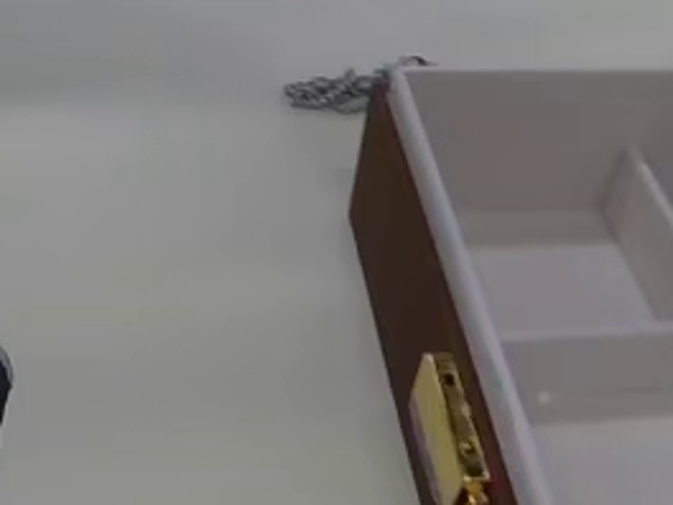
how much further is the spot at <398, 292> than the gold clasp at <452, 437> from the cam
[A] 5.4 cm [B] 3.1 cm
[A] 5.4 cm
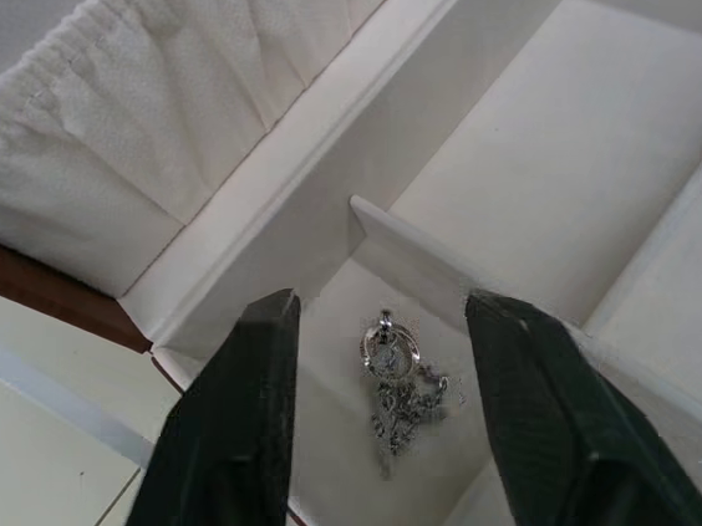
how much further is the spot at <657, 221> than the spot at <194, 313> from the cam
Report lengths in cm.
2.2 cm
